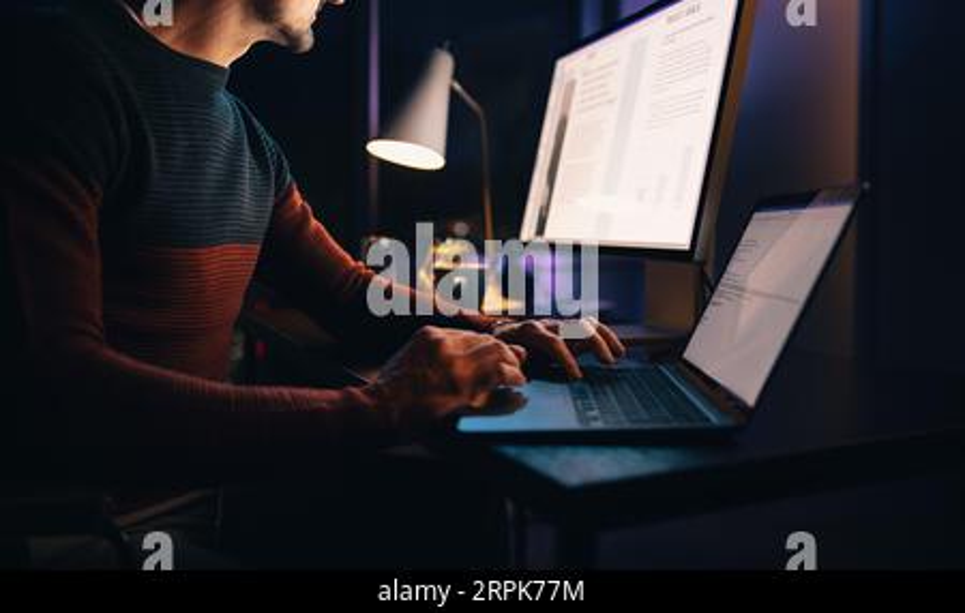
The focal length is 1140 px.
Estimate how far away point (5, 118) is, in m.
0.893
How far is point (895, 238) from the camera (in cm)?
125.0
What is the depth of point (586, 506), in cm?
73.4
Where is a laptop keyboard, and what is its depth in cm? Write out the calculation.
Pixel: (631, 399)
Endpoints: (571, 393), (710, 421)
Size in pixels = √((710 - 571)² + (421 - 393)²) = 142 px
Actual size ≈ 11.7 cm
Depth = focal length × actual size / size in pixels = 1140 × 11.7 / 142 = 93.9 cm
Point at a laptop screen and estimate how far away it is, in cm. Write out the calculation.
Pixel: (766, 292)
Endpoints: (715, 380), (824, 193)
Size in pixels = √((824 - 715)² + (380 - 193)²) = 216 px
Actual size ≈ 18.2 cm
Depth = focal length × actual size / size in pixels = 1140 × 18.2 / 216 = 96.1 cm
